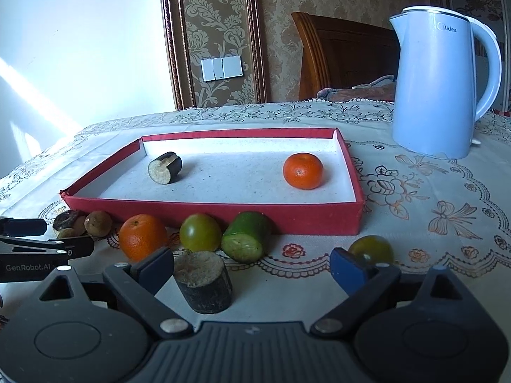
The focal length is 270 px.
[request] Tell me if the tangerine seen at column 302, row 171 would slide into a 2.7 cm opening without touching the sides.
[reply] No.
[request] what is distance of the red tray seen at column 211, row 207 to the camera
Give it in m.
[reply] Roughly 0.212 m from the viewpoint.
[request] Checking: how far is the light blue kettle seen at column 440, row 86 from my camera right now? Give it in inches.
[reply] Roughly 11.2 in.
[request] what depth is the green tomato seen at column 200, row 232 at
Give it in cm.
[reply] Roughly 19.7 cm.
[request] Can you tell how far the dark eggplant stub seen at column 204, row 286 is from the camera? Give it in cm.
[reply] I'd estimate 14.5 cm.
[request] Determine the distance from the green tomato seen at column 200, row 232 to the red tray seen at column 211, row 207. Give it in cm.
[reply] I'd say 2.5 cm.
